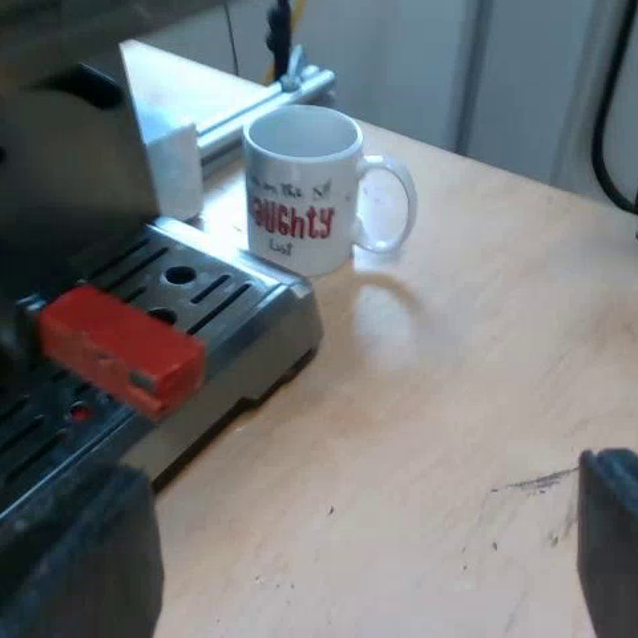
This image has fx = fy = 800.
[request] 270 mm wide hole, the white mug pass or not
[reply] Yep
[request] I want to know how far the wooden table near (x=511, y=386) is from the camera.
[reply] 502 mm
